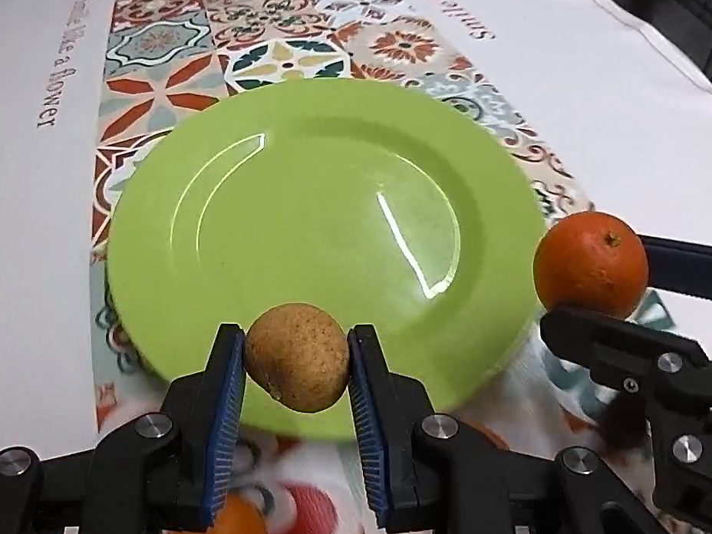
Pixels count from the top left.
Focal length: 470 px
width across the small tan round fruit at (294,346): 2.7 cm.
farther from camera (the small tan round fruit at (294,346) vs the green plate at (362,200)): The green plate.
